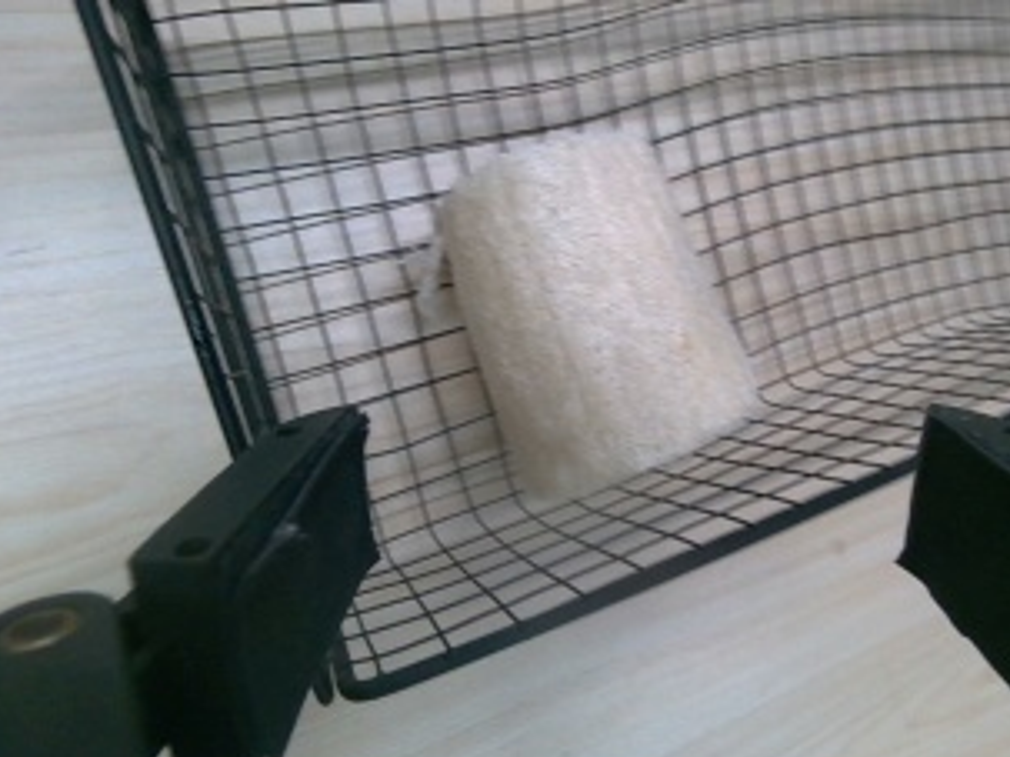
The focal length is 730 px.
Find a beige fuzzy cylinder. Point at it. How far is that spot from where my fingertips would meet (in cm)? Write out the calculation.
Where the fingertips would meet: at (632, 448), depth ≈ 11.4 cm
Beige fuzzy cylinder: at (615, 375), depth ≈ 15.8 cm
Forward = object depth − fingertip depth = 15.8 − 11.4 = 4.4 cm
Right of the fingertips ≈ 0.0 cm
Down from the fingertips ≈ -1.3 cm
Total distance = √(forward² + right² + down²) = √(4.4² + 0.0² + (-1.3)²) = 4.6 cm
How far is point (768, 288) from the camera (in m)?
0.248
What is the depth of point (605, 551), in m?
0.228
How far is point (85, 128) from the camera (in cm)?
17.1
